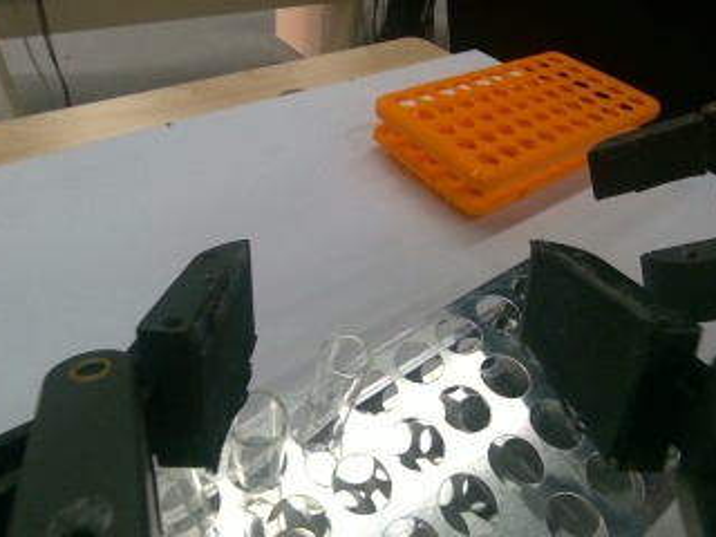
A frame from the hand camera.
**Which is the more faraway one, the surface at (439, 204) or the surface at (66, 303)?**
The surface at (439, 204).

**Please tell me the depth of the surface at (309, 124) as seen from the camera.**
436 millimetres.

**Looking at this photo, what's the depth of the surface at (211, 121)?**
419 millimetres.

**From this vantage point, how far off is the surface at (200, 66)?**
1964 millimetres.

